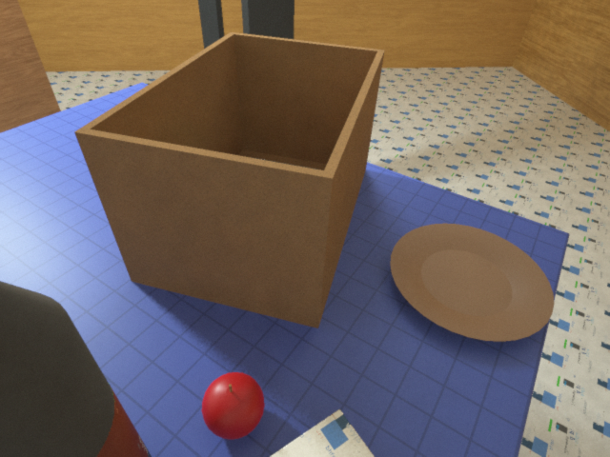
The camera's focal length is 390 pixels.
Guess how far the plate at (472,282) is from the lens. Reply in plain English.
Looks like 21.5 inches.
what is distance of point (479,245) to the camera
Reply in plain English.
Approximately 23.4 inches.
Less than 40 inches from the camera: is that where point (111,215) is? Answer yes or no.
Yes.
Can you tell if point (298,249) is more than 40 inches away from the camera? Answer yes or no.
No.
Of point (92,447) and point (256,139), which has the smaller depth? Reply in plain English.
point (92,447)
Is point (96,424) or is point (584,349) the farther one from the camera? Reply in plain English.
Point (584,349) sits farther back.
Next, the distance between point (298,249) and the plate at (472,282). Reply in plain English.
roughly 11.0 inches
